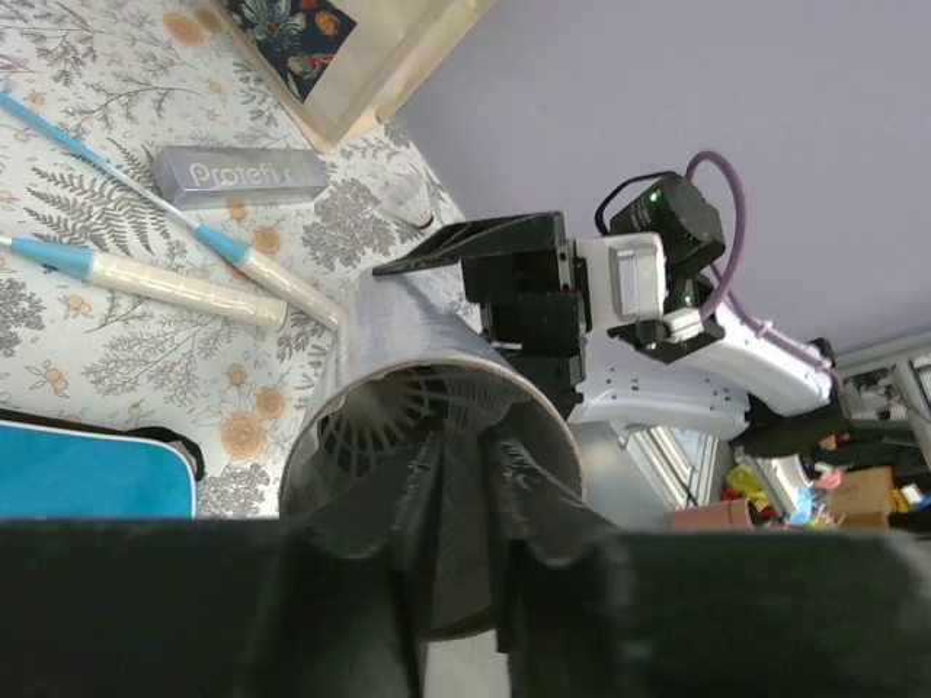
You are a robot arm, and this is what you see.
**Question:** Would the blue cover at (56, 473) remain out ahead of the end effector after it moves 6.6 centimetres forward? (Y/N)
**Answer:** Y

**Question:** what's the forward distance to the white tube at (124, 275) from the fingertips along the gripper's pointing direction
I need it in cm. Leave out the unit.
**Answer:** 24.8

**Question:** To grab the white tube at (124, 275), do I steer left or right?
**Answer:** left

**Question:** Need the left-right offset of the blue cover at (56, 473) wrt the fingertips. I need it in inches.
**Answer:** 10.5 to the left

